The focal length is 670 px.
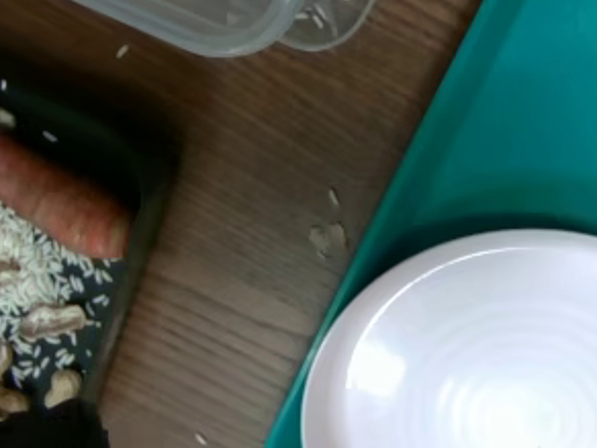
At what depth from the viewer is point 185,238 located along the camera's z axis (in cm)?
29.8

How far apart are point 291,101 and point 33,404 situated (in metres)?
0.189

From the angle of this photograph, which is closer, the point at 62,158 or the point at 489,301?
the point at 489,301

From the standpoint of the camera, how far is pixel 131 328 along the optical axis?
0.320m

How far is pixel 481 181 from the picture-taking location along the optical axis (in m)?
0.254

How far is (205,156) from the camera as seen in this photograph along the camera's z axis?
11.17 inches

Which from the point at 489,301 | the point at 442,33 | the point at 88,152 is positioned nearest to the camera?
the point at 442,33

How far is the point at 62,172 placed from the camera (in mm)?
277

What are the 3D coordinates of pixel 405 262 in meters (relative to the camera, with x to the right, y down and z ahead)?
(0.043, 0.015, 0.260)

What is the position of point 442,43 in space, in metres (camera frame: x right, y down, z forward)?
(0.054, -0.068, 0.243)

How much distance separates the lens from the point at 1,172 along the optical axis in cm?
28.2

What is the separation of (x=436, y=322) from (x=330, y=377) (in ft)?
0.167

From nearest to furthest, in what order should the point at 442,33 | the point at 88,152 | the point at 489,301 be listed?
the point at 442,33
the point at 489,301
the point at 88,152

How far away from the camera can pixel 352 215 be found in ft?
0.898

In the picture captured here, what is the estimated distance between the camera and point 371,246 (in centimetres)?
26.4

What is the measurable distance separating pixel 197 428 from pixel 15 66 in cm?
17.7

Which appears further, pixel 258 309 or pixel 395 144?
pixel 258 309

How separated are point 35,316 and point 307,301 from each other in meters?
0.121

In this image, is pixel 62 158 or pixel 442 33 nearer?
pixel 442 33

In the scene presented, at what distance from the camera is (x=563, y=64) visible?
23.2cm

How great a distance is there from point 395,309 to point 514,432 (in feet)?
0.254

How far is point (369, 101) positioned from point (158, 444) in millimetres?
195

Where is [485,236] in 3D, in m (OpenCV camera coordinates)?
(0.073, 0.005, 0.250)
